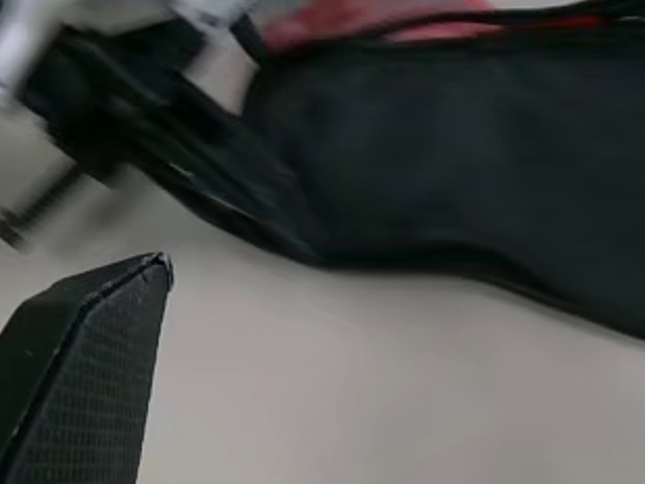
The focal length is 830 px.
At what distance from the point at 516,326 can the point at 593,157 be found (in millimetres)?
99

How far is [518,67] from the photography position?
14.93 inches

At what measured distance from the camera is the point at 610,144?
34.8 cm

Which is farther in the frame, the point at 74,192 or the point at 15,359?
the point at 74,192

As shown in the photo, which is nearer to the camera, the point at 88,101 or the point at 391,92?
the point at 88,101

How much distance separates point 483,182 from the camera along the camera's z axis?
329mm

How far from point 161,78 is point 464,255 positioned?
0.12 m

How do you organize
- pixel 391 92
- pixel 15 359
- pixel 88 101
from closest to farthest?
pixel 15 359, pixel 88 101, pixel 391 92

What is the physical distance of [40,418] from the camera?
0.222 ft

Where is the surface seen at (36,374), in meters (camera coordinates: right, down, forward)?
(-0.024, 0.011, 0.071)

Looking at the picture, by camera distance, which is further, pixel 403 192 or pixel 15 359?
pixel 403 192

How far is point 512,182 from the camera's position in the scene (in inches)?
12.99

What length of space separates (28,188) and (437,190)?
0.516 feet

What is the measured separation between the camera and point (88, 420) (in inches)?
3.04

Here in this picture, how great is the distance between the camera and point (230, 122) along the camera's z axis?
30.2 centimetres

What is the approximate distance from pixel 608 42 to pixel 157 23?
0.784ft

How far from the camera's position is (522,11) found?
16.16 inches

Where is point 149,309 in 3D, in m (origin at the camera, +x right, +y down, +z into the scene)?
(-0.020, 0.008, 0.098)

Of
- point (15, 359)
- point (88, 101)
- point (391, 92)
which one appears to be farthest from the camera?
point (391, 92)

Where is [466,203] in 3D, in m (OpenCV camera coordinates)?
(0.057, -0.015, 0.321)

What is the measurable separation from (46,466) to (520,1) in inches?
15.93

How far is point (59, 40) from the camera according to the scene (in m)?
0.26

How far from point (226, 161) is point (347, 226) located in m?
0.05
